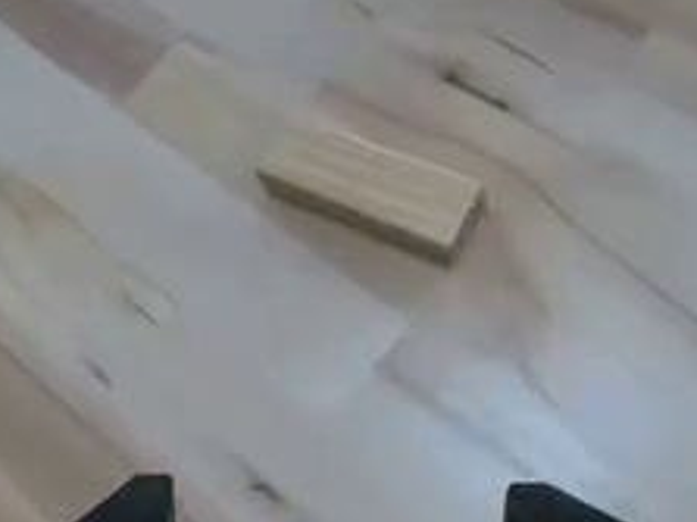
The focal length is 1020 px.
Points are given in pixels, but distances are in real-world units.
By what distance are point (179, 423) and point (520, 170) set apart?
0.143 metres

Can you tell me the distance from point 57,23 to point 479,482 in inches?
10.07

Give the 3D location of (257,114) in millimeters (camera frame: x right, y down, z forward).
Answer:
(-35, -54, 382)

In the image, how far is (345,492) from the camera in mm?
319

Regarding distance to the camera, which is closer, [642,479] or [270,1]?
[642,479]

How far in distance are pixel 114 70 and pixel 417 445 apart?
196mm

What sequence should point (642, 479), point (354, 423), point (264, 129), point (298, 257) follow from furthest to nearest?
1. point (264, 129)
2. point (298, 257)
3. point (354, 423)
4. point (642, 479)

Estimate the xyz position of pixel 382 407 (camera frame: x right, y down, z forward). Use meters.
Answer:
(0.010, 0.048, 0.328)

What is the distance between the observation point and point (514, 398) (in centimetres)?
32.2

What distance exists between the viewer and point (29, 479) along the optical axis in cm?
34.1

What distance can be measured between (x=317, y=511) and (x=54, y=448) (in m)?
0.098

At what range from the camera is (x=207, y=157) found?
379mm

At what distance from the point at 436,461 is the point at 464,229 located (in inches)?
3.05

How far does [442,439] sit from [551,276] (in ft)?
0.209

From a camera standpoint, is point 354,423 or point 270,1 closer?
point 354,423

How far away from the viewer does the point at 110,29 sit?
0.413 m

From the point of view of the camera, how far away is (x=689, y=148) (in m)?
0.344

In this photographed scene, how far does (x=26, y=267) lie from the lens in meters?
0.376

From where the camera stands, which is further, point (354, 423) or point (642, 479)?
point (354, 423)

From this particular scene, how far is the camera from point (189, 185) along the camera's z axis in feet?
1.233

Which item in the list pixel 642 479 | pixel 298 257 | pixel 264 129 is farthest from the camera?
pixel 264 129

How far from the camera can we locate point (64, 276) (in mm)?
371

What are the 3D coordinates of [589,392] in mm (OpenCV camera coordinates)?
(73, 41, 318)
